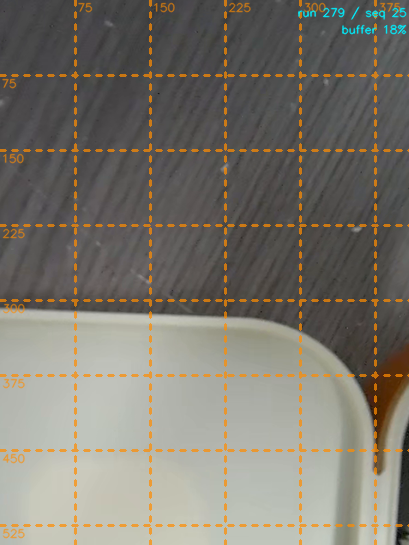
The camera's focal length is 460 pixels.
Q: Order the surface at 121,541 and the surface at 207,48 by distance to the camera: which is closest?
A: surface at 121,541
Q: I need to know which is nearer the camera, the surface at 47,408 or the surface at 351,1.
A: surface at 47,408
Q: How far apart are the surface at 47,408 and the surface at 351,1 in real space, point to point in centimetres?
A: 11.7
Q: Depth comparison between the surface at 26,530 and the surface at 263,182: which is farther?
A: surface at 263,182
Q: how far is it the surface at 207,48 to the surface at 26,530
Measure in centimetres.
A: 11.6
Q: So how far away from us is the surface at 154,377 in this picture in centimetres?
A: 10.2
